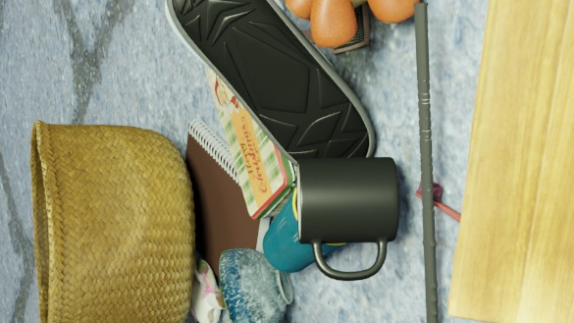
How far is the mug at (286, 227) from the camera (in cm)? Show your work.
Opposite edges: (293, 193), (343, 246)
Real size ≈ 7.6 cm
Size in pixels = √((343 - 293)² + (246 - 193)²) = 73 px
Focal length ≈ 900 px
Depth = focal length · real size / size in pixels = 900 · 7.6 / 73 = 93.7 cm
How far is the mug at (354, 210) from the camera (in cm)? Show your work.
Opposite edges: (347, 158), (347, 280)
Real size ≈ 11.1 cm
Size in pixels = 280 - 158 = 122 px
Depth = focal length · real size / size in pixels = 900 · 11.1 / 122 = 81.9 cm
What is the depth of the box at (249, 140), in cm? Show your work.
Opposite edges: (210, 69), (270, 216)
Real size ≈ 17.6 cm
Size in pixels = √((270 - 210)² + (216 - 69)²) = 159 px
Depth = focal length · real size / size in pixels = 900 · 17.6 / 159 = 99.6 cm
